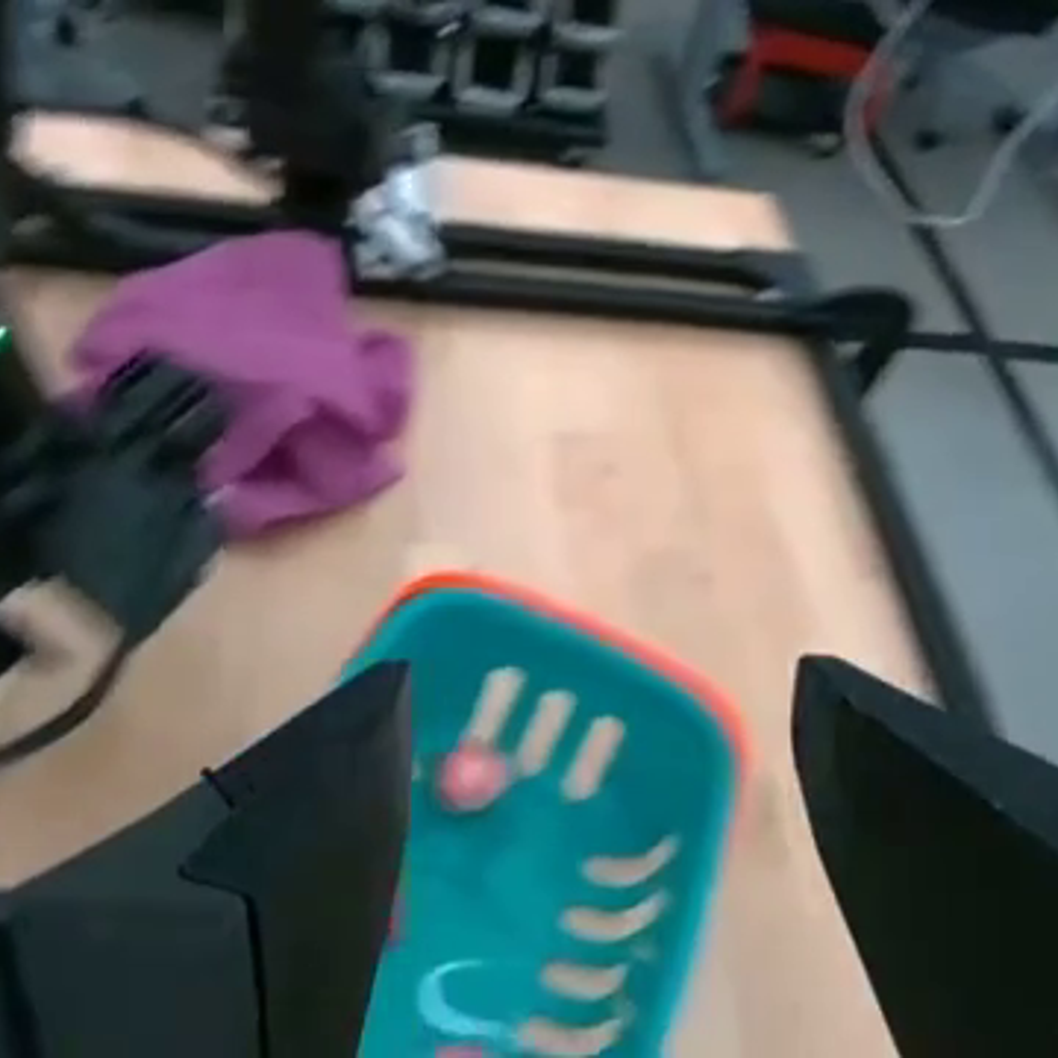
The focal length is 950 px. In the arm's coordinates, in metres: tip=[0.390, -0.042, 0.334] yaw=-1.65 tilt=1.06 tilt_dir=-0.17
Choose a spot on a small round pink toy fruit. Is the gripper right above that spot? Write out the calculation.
Small round pink toy fruit: pixel (477, 768)
Going straight down, the gripper lands: below the image
Gap right in the image ~ 0.025 m
Gap up in the image ~ 0.140 m
Image right, in the arm's axes = (cos(yaw), sin(yaw)) = (cos(-1.65), sin(-1.65)) = (-0.079, -0.997)
Image up, in the arm's axes = (-sin(yaw), cos(yaw)) = (0.997, -0.079)
Move = gap right * image right + gap up * image up = 0.025 * (-0.079, -0.997) + 0.140 * (0.997, -0.079) = (0.138, -0.036) m
Target = tip + move = (0.390, -0.042) + (0.138, -0.036) = (0.528, -0.078) m
Length of the move = sqrt(0.138**2 + (-0.036)**2) = 0.143 m
Lined up (within 0.02 m)? 0.143 >= 0.02, so no
